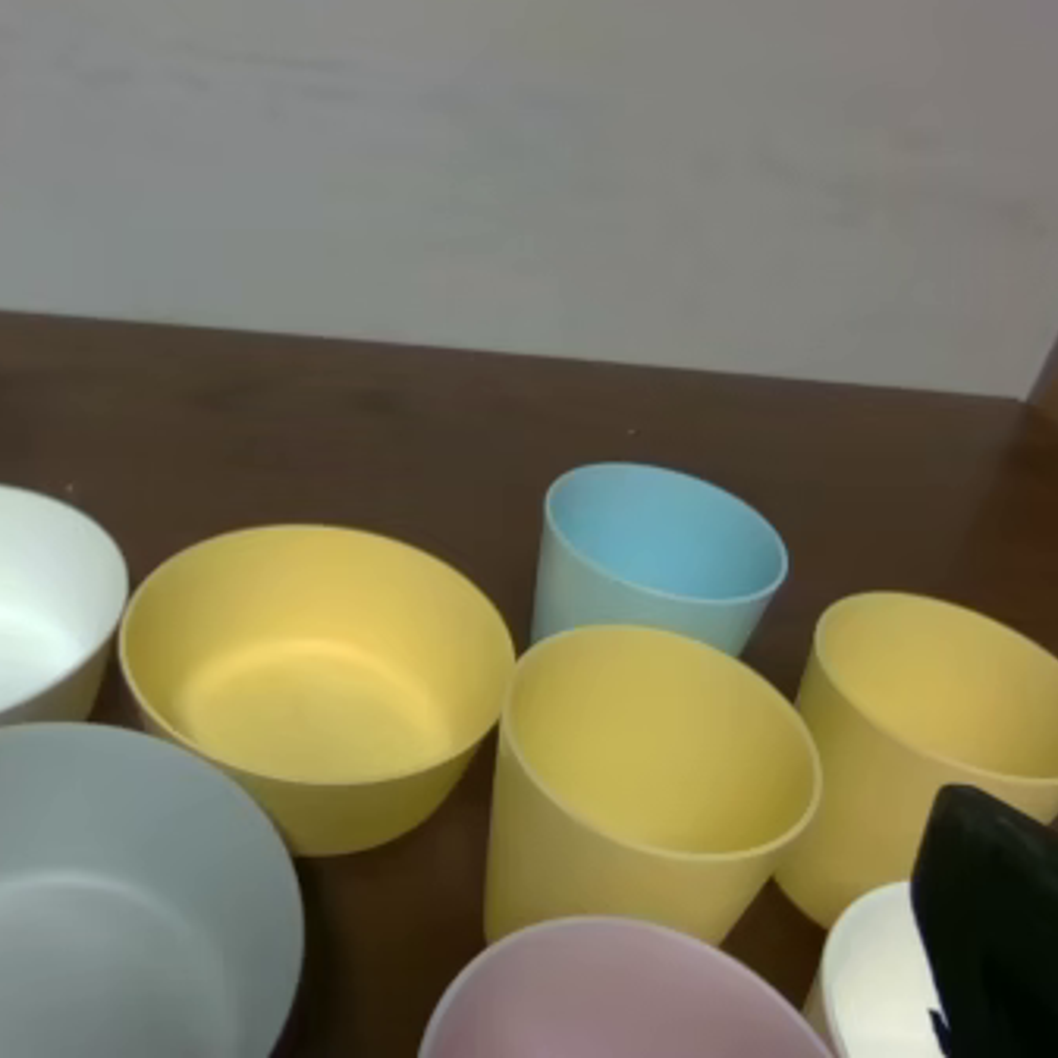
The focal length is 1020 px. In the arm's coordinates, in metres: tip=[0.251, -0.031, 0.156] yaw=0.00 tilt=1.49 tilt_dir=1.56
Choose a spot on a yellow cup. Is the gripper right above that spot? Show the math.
Yellow cup: pixel (657, 777)
Spot straight below the gripper: below the picture
Error right in the picture ≈ 0.079 m
Error up in the picture ≈ 0.143 m
Picture right, in the arm's axes = (cos(yaw), sin(yaw)) = (cos(0.00), sin(0.00)) = (1.000, 0.000)
Picture up, in the arm's axes = (-sin(yaw), cos(yaw)) = (0.000, 1.000)
Move = error right × picture right + error up × picture up = 0.079 × (1.000, 0.000) + 0.143 × (0.000, 1.000) = (0.079, 0.143) m
New position = tip + move = (0.251, -0.031) + (0.079, 0.143) = (0.330, 0.112) m
Distance to move = √(0.079² + 0.143²) = 0.163 m
Lined up (within 0.02 m)? 0.163 ≥ 0.02, so no
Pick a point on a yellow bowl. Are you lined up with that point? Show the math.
Yellow bowl: pixel (315, 651)
Spot straight below the gripper: below the picture
Error right in the picture ≈ -0.022 m
Error up in the picture ≈ 0.225 m
Picture right, in the arm's axes = (cos(yaw), sin(yaw)) = (cos(0.00), sin(0.00)) = (1.000, 0.000)
Picture up, in the arm's axes = (-sin(yaw), cos(yaw)) = (0.000, 1.000)
Move = error right × picture right + error up × picture up = -0.022 × (1.000, 0.000) + 0.225 × (0.000, 1.000) = (-0.022, 0.225) m
New position = tip + move = (0.251, -0.031) + (-0.022, 0.225) = (0.229, 0.194) m
Distance to move = √((-0.022)² + 0.225²) = 0.226 m
Lined up (within 0.02 m)? 0.226 ≥ 0.02, so no
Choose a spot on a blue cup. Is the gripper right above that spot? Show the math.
Blue cup: pixel (663, 554)
Spot straight below the gripper: below the picture
Error right in the picture ≈ 0.095 m
Error up in the picture ≈ 0.232 m
Picture right, in the arm's axes = (cos(yaw), sin(yaw)) = (cos(0.00), sin(0.00)) = (1.000, 0.000)
Picture up, in the arm's axes = (-sin(yaw), cos(yaw)) = (0.000, 1.000)
Move = error right × picture right + error up × picture up = 0.095 × (1.000, 0.000) + 0.232 × (0.000, 1.000) = (0.095, 0.232) m
New position = tip + move = (0.251, -0.031) + (0.095, 0.232) = (0.346, 0.201) m
Distance to move = √(0.095² + 0.232²) = 0.251 m
Lined up (within 0.02 m)? 0.251 ≥ 0.02, so no
